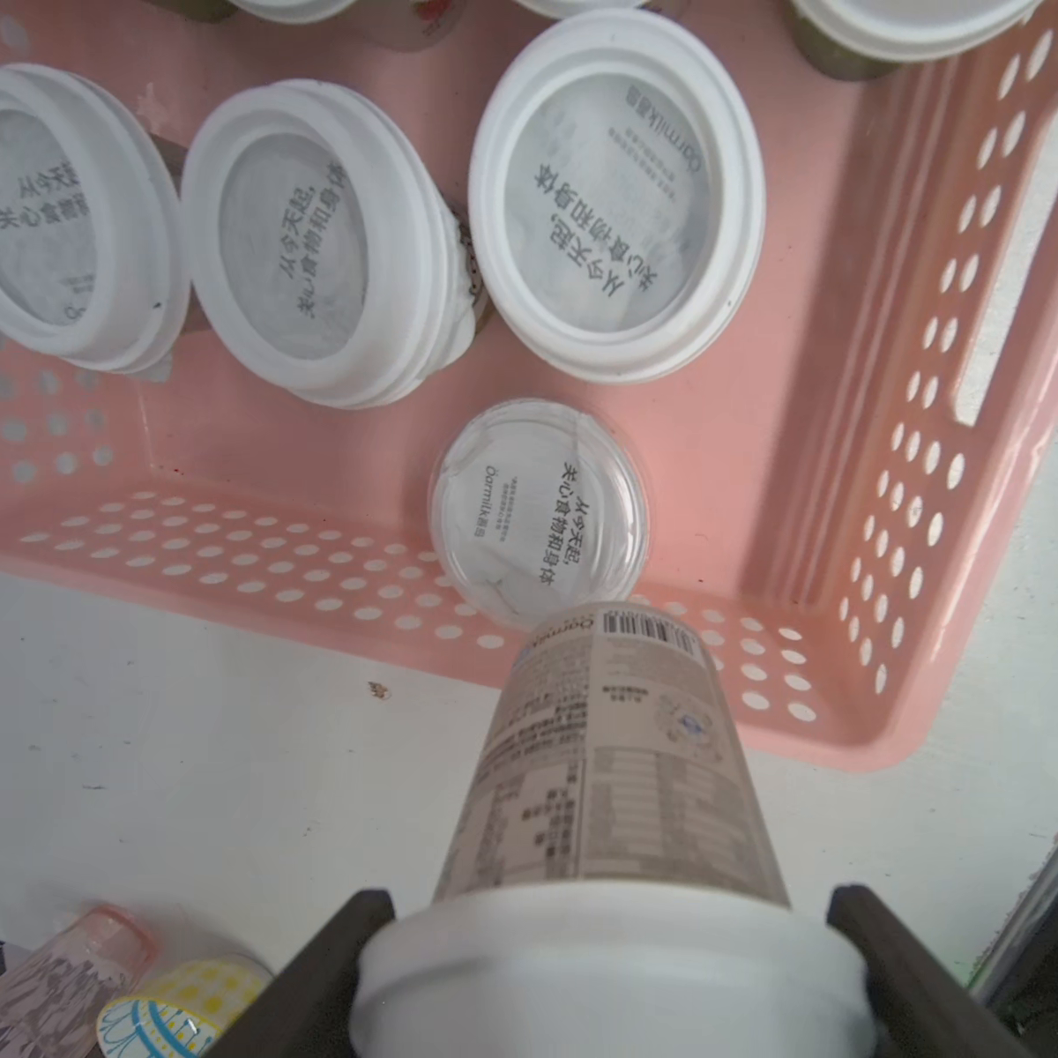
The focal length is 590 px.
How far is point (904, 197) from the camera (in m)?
0.187
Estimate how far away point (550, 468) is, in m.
0.182
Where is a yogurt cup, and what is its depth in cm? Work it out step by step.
Pixel: (617, 185)
Endpoints: (469, 197), (765, 197)
Span in pixels = 765 - 469 = 296 px
Real span: about 7.1 cm
Distance = focal length * real span / span in pixels = 590 * 7.1 / 296 = 14.2 cm
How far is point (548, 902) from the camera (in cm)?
5.9
